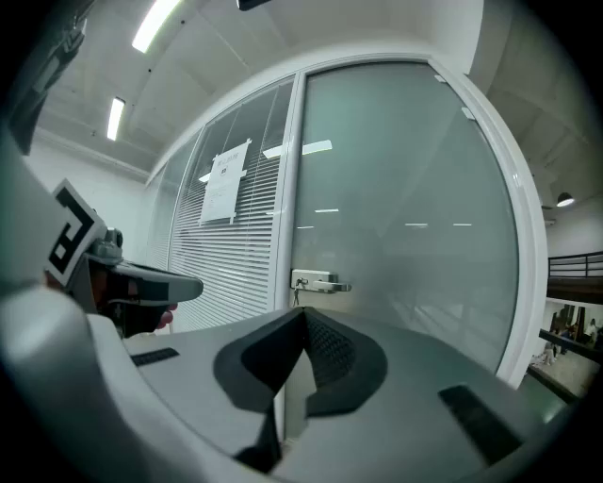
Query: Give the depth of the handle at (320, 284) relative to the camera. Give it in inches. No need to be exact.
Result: around 18 inches
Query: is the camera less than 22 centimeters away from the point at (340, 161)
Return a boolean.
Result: false
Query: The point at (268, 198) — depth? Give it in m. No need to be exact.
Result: around 0.58 meters
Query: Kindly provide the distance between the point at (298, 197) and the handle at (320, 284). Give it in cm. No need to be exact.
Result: around 34 centimeters
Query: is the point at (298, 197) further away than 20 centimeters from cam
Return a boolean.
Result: true
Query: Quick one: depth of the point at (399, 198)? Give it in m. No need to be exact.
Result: around 0.40 meters
